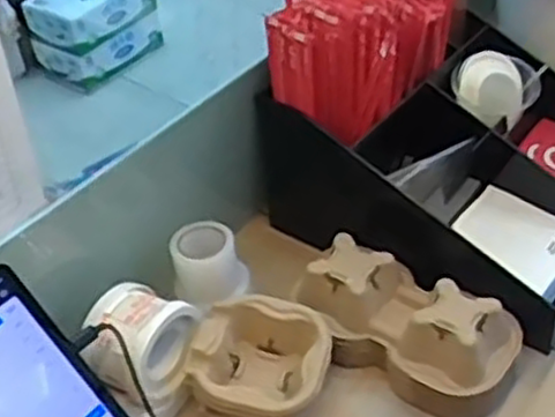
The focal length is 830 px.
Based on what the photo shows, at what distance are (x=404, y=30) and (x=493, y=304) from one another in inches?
10.32

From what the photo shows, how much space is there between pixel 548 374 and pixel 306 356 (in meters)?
0.22

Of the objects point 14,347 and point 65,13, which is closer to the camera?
point 14,347

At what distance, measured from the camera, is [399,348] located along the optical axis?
708 mm

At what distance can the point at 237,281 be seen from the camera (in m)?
0.77

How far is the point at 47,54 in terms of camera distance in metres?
2.69

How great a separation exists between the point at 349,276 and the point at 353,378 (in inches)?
3.66

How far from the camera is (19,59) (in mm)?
2725

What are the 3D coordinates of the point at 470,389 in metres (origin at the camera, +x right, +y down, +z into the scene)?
(0.161, 0.152, 0.681)

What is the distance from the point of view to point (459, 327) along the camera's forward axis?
0.69 metres

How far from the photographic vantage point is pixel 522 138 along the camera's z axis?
926mm

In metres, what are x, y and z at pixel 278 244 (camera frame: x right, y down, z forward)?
(0.002, 0.039, 0.918)

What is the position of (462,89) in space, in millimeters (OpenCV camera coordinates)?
(192, -124, 859)

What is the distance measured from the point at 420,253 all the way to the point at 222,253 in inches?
7.58

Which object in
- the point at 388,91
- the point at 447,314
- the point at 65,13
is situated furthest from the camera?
the point at 65,13

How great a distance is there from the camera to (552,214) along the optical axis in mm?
818

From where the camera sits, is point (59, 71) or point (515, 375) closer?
point (515, 375)

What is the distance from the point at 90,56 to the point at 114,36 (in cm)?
9.7

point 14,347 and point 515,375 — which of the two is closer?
point 14,347

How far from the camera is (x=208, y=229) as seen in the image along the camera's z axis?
75.5 cm

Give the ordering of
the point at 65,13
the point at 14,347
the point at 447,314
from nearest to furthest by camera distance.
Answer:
1. the point at 14,347
2. the point at 447,314
3. the point at 65,13

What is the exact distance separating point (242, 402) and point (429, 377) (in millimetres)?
160

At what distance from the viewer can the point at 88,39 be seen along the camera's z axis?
266.2 centimetres
